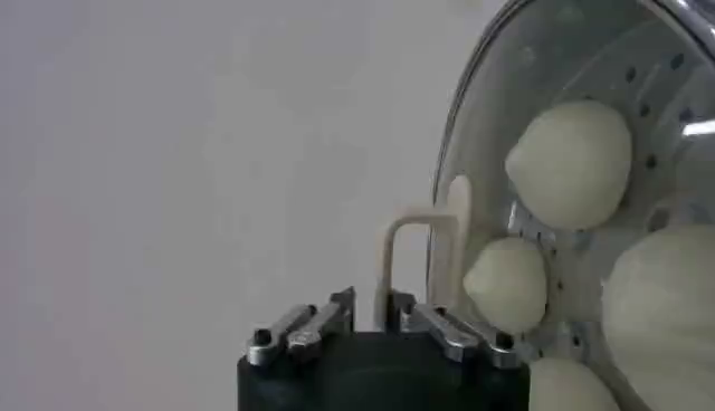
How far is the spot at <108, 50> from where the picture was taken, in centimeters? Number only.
50.9
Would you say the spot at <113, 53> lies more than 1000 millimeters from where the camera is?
No
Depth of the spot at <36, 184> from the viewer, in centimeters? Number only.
52.5
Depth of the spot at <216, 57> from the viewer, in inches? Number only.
20.2
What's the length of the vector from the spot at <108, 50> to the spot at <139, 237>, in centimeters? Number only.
26.4
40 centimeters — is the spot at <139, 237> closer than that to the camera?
No
